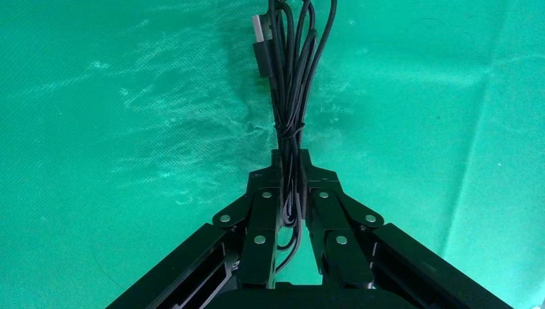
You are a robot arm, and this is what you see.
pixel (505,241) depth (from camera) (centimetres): 25.3
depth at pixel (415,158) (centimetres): 20.5
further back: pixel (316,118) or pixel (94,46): pixel (316,118)
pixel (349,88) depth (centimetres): 17.8
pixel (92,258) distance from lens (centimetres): 16.6
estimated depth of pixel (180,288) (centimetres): 7.7
